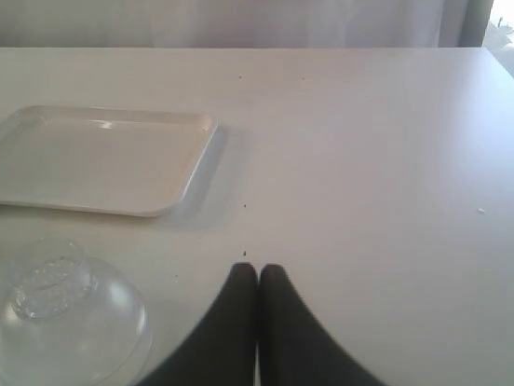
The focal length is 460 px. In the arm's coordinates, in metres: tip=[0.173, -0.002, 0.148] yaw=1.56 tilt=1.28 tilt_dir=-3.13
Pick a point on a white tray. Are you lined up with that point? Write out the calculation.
White tray: pixel (99, 160)
Going straight down, the gripper lands: below the image
Offset right in the image ≈ -0.160 m
Offset up in the image ≈ 0.306 m
Image right, in the arm's axes = (cos(yaw), sin(yaw)) = (cos(1.56), sin(1.56)) = (0.011, 1.000)
Image up, in the arm's axes = (-sin(yaw), cos(yaw)) = (-1.000, 0.011)
Move = offset right · image right + offset up · image up = -0.160 · (0.011, 1.000) + 0.306 · (-1.000, 0.011) = (-0.308, -0.157) m
New position = tip + move = (0.173, -0.002) + (-0.308, -0.157) = (-0.135, -0.159) m
Length of the move = √((-0.308)² + (-0.157)²) = 0.346 m
Lined up (within 0.02 m)? 0.346 ≥ 0.02, so no
